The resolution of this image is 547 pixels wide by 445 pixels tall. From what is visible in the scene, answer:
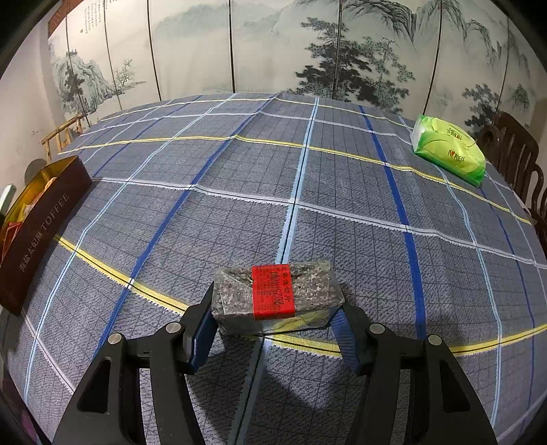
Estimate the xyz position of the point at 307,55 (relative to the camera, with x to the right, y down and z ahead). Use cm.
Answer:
(14.3, -76.9, 67.8)

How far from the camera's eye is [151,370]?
4.8 cm

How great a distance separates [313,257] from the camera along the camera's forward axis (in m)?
0.143

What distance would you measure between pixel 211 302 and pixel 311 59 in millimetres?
1004

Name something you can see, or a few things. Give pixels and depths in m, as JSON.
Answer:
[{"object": "blue-grey checked cloth", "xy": [342, 219], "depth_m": 0.166}, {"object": "red label", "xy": [274, 294], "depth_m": 0.092}]

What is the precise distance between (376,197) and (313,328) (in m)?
0.139

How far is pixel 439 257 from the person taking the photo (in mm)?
140

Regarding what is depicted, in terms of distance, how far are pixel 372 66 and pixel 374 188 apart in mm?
880

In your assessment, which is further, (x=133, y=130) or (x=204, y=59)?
(x=204, y=59)

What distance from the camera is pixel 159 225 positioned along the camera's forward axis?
0.536 feet

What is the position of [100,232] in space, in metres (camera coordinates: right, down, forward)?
(-0.175, 0.001, 0.158)

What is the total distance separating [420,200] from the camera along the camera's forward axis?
18.6cm

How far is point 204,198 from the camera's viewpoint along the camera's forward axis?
0.606ft

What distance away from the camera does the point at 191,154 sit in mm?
240

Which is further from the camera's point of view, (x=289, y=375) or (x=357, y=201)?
(x=357, y=201)

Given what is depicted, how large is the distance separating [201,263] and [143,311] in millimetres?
56

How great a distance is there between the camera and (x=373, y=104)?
78.4 centimetres

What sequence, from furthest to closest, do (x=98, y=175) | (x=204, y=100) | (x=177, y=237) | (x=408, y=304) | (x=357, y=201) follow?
(x=204, y=100) > (x=98, y=175) > (x=357, y=201) > (x=177, y=237) > (x=408, y=304)
